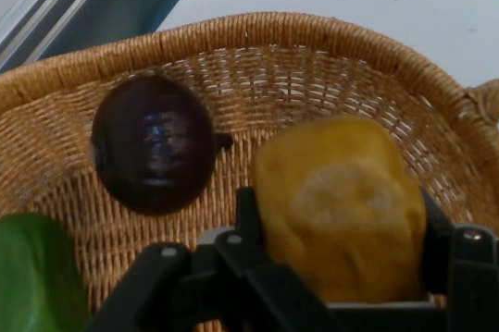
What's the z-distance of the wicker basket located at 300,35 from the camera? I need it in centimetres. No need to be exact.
32

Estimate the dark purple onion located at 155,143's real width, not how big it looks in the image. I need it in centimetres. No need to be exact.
8

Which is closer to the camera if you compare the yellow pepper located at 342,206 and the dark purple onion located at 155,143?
yellow pepper

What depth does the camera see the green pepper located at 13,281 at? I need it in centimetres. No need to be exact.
29

